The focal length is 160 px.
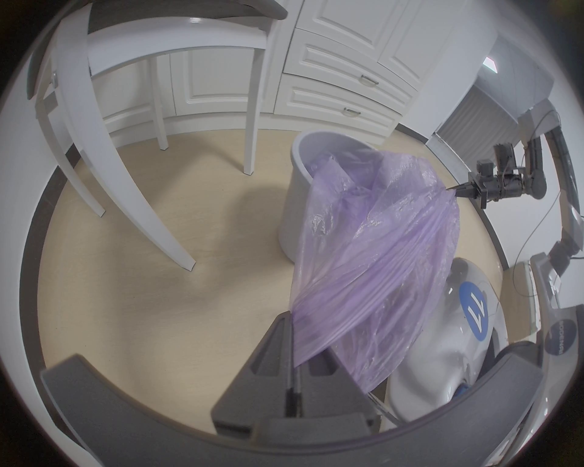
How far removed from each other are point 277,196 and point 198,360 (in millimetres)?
454

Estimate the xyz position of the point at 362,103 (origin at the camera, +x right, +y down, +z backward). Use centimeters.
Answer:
(35.5, -65.7, -61.0)

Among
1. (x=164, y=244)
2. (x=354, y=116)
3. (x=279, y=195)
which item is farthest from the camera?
(x=354, y=116)

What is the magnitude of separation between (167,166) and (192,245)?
13.02 inches

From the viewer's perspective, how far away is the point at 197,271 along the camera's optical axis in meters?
0.311

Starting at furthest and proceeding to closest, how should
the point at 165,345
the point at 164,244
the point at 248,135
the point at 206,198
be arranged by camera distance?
the point at 206,198, the point at 248,135, the point at 165,345, the point at 164,244

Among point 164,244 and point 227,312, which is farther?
point 227,312

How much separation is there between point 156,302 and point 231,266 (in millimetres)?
188

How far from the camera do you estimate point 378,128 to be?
0.779 meters

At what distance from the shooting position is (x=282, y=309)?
0.321m

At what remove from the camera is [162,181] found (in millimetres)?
390

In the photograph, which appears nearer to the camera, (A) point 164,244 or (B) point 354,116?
(A) point 164,244

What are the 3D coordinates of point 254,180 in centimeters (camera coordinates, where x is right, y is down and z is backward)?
(-11.8, -17.0, -47.6)

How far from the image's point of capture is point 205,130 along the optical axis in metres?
0.551

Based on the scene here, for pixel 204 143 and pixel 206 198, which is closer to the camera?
pixel 206 198

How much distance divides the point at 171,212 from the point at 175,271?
165 mm

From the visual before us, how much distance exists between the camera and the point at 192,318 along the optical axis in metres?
0.264

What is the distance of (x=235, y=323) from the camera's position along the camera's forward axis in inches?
11.12

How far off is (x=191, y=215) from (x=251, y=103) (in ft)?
1.022

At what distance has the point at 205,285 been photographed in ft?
0.991

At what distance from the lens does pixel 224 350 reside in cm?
25.2

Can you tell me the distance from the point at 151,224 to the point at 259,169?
40.9 centimetres

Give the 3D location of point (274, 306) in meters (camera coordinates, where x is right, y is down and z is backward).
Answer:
(-0.038, 0.155, -0.319)
